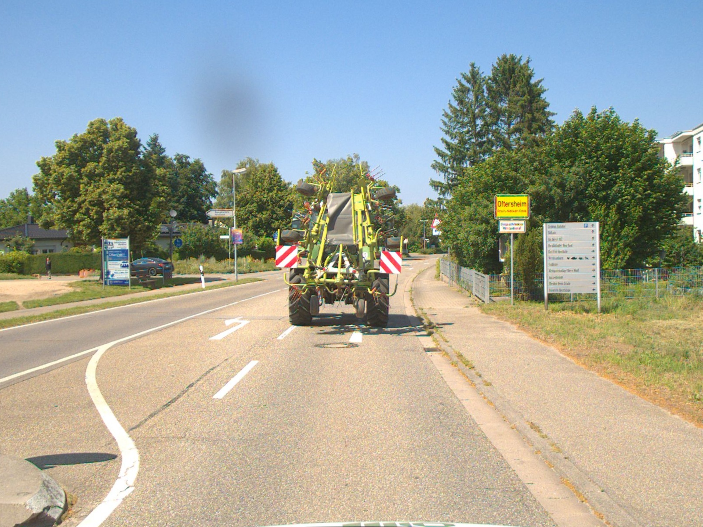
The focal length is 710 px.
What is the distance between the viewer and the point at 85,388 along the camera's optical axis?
8.55 metres

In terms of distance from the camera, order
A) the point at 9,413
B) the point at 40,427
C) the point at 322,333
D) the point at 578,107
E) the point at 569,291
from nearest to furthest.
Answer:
1. the point at 40,427
2. the point at 9,413
3. the point at 322,333
4. the point at 569,291
5. the point at 578,107

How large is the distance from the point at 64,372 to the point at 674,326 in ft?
40.3

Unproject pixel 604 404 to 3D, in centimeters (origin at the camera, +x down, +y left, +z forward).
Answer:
(140, -263, 737)

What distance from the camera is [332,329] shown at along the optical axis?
15.7 m

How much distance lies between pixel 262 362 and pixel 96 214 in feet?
109

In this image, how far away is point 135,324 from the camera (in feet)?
53.8

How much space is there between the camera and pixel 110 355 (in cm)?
1144

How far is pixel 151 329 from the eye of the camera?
49.9 ft

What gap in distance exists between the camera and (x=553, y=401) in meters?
7.60

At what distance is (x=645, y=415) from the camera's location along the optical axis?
6739 millimetres

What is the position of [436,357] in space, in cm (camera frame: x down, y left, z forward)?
(145, -139, 1150)

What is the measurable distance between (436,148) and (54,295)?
43.4 meters

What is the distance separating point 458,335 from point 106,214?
30.4 metres

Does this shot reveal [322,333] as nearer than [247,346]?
No

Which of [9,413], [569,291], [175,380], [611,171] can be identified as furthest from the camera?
[611,171]

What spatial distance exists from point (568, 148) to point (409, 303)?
26.0 ft

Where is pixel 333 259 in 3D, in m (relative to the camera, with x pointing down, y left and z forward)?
(-0.07, 0.40, 15.44)

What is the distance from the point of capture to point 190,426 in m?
6.64

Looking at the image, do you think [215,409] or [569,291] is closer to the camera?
[215,409]

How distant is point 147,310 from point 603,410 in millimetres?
15932

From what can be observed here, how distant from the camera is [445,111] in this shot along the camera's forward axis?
6905 centimetres

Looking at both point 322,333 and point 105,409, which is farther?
point 322,333
